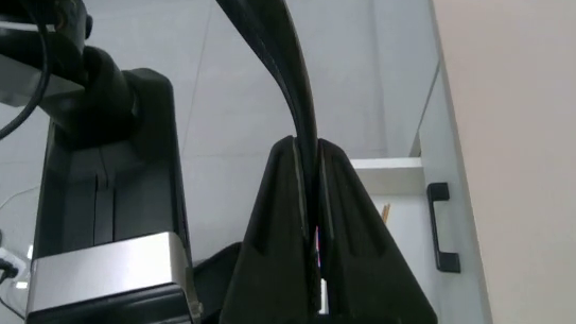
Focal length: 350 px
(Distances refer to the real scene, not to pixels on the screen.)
What's the distance between point (535,122) and point (501,307)?
~150 millimeters.
Can you tell how far point (488,275) is from the camera?
~239 millimeters.
What distance is point (72,215) from the camera at?
~350 millimeters.
Point (554,75) or point (278,111): which one is farther away from the camera?
Point (278,111).
Hey, which is nearer the camera, point (501,307) or point (533,75)?
Point (501,307).
